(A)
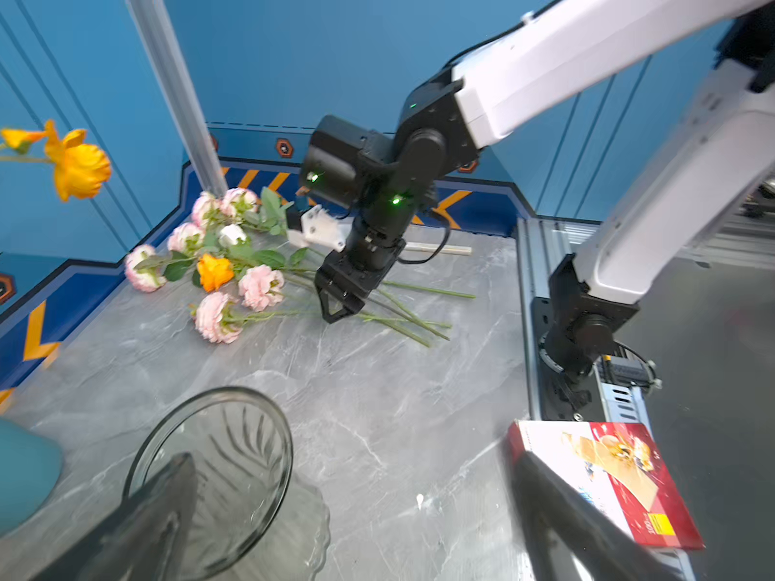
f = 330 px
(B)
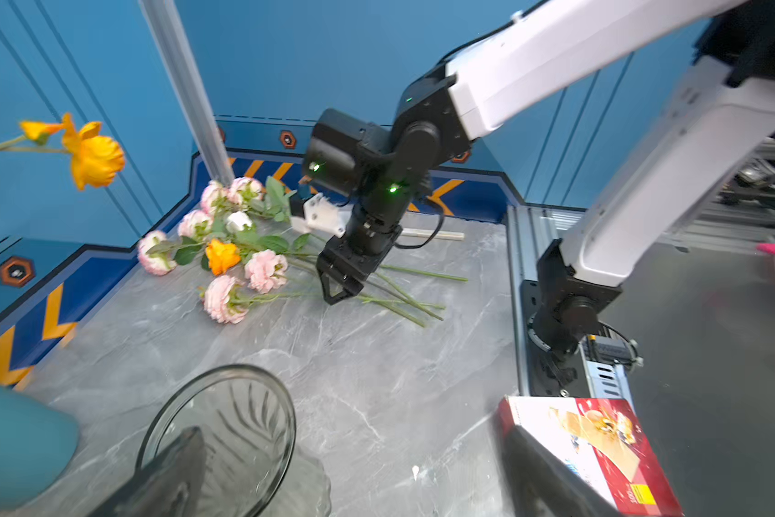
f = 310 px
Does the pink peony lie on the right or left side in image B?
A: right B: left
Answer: B: left
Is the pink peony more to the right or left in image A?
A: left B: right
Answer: A: left
